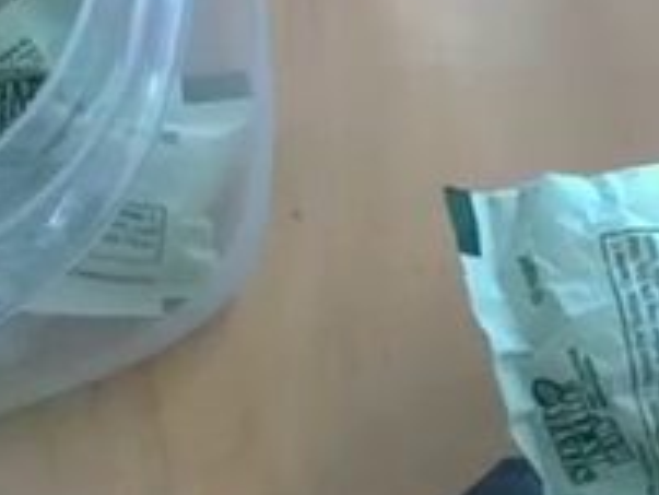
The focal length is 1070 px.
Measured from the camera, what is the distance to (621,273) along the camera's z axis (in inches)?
3.93

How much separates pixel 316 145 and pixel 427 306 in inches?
1.04

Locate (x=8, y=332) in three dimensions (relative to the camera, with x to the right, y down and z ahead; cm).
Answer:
(-3.4, 1.0, 12.7)

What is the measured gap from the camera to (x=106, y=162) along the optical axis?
0.303 ft

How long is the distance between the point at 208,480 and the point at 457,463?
29mm

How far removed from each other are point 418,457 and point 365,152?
3.9 centimetres

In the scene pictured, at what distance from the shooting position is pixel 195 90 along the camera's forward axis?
128 mm

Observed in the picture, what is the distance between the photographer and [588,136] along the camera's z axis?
4.93 inches

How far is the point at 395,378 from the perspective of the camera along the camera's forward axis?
0.398 feet

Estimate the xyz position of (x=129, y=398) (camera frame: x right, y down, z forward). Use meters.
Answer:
(-0.023, 0.018, 0.132)

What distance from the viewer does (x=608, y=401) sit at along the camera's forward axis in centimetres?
9.9

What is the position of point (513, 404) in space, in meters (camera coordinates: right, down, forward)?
(0.018, 0.015, 0.102)

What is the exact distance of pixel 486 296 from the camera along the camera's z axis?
0.104 m

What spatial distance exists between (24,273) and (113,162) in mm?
12

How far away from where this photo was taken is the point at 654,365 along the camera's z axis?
0.321ft

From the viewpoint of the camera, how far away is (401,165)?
0.132 meters
